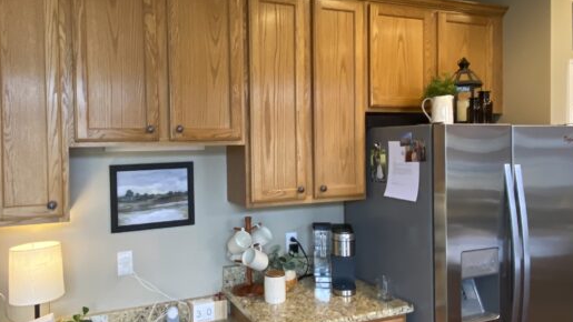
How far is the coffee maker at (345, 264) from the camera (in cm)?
240.2
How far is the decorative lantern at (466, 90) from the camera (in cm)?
240.2
